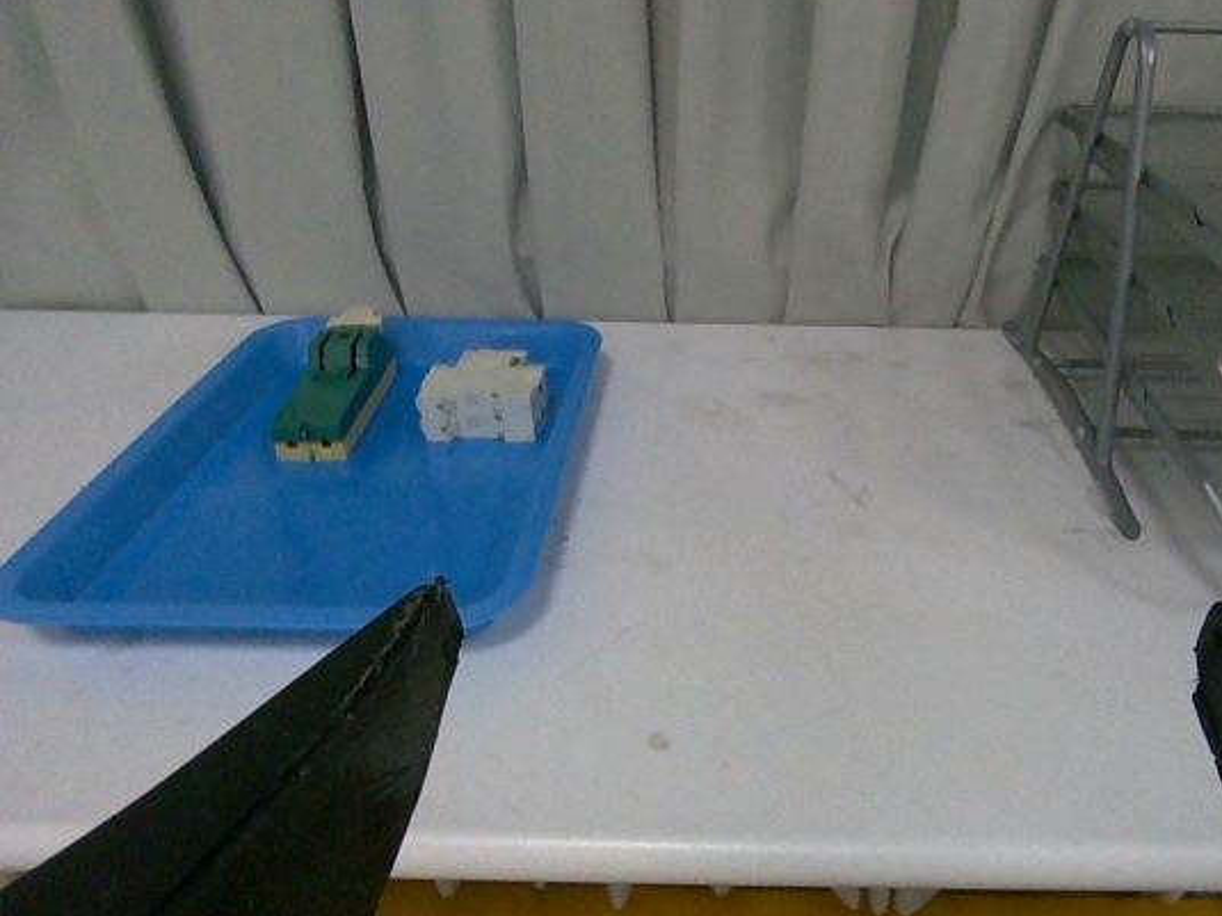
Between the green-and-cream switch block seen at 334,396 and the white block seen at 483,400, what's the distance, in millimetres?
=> Looks like 98 millimetres.
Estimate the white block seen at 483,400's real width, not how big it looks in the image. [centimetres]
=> I'd put it at 8.0 centimetres.
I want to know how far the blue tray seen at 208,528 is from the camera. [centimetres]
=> Roughly 51.5 centimetres.
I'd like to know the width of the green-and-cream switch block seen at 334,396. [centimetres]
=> I'd estimate 5.2 centimetres.
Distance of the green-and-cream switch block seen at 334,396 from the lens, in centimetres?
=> I'd estimate 58.5 centimetres.
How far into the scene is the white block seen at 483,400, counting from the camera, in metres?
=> Roughly 0.579 metres from the viewpoint.
